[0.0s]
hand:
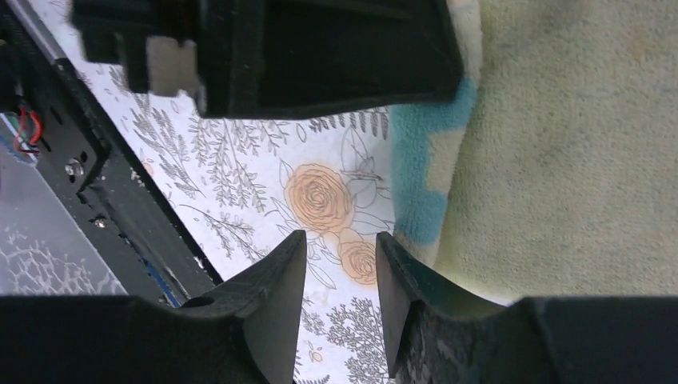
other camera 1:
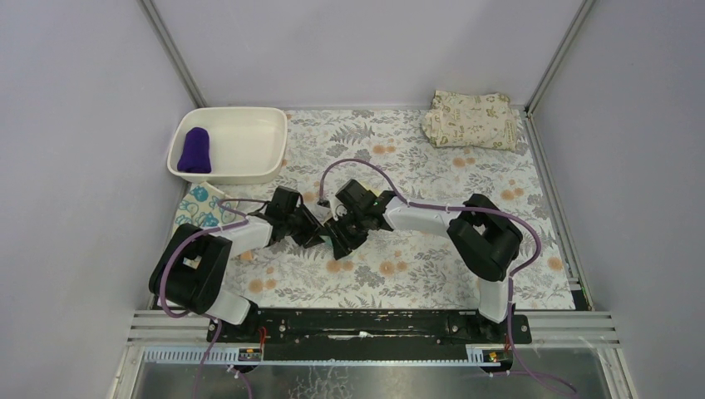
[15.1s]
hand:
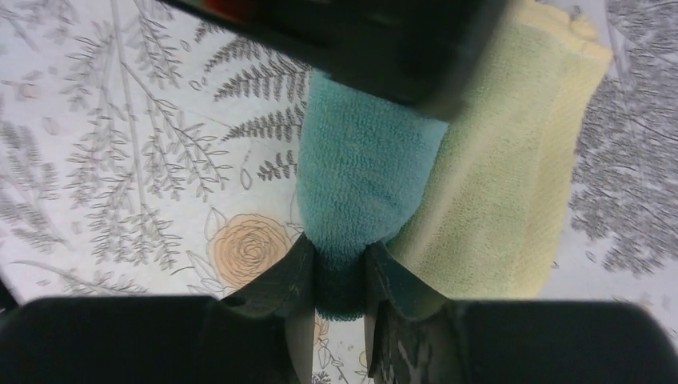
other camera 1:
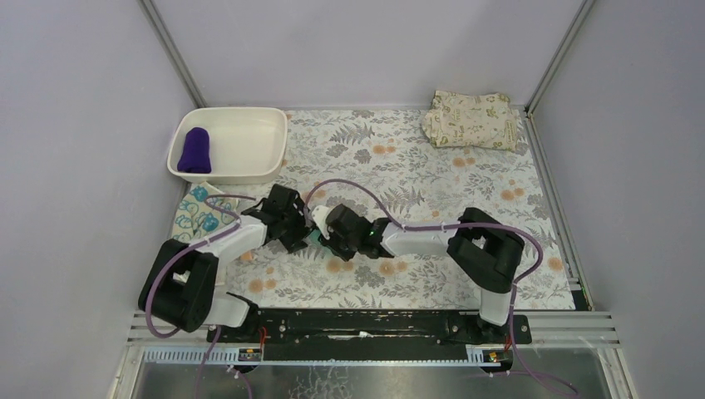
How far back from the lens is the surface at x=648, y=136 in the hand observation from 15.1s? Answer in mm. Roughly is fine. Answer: 157 mm
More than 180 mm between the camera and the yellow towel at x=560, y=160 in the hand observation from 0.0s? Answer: no
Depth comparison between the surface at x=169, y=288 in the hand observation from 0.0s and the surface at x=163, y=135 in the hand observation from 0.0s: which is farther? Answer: the surface at x=169, y=288 in the hand observation from 0.0s
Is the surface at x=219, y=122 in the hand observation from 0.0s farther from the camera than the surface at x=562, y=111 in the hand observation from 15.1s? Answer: yes
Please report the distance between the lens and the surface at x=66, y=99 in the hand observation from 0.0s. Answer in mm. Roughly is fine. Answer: 246 mm
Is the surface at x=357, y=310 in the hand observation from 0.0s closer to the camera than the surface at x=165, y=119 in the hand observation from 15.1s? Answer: no
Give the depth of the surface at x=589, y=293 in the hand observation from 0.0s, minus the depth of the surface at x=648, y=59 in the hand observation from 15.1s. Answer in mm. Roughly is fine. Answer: -26 mm
